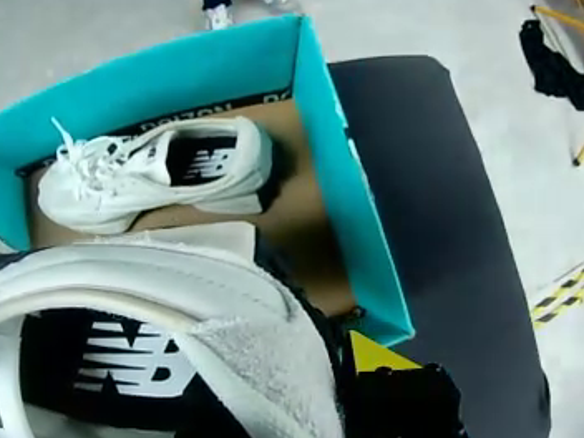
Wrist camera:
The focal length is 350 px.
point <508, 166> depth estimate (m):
1.28
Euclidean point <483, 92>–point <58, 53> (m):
1.97
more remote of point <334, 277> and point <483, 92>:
point <483, 92>
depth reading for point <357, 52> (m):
1.32
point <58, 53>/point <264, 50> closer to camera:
point <264, 50>
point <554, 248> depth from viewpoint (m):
1.24
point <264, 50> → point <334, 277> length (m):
0.25
